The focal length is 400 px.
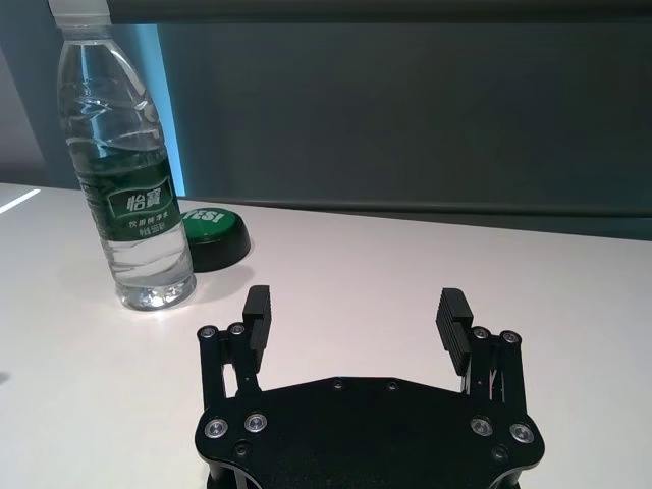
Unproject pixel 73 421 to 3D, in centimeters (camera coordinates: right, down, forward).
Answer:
(-15.8, 10.7, 24.7)

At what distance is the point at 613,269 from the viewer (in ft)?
1.28

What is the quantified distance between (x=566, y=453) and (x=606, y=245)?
28.9cm

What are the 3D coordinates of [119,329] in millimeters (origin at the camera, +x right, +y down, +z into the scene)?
(-167, 65, 320)

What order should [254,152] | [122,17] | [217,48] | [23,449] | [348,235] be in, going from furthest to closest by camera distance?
[254,152] > [217,48] > [122,17] > [348,235] > [23,449]

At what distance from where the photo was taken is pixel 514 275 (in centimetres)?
38.3

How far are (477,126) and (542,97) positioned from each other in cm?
14.2

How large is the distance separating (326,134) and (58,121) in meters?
0.54

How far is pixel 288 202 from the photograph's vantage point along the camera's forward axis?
83.5cm

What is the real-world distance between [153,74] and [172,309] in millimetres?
804

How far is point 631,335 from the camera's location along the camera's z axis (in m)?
0.31

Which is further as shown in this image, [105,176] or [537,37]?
[537,37]

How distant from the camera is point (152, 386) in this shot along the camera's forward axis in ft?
0.89

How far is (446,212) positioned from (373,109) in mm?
293

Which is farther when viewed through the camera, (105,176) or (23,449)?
(105,176)

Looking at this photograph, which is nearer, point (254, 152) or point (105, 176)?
point (105, 176)

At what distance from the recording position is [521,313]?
335mm

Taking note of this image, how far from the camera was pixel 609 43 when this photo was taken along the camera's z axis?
793 millimetres

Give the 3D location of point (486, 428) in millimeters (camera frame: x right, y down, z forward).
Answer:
(41, 47, 104)

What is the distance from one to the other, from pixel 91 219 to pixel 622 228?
977 mm

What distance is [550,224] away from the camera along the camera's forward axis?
821 mm

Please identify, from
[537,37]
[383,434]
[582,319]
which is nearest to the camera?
[383,434]

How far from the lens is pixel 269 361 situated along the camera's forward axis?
0.29 metres
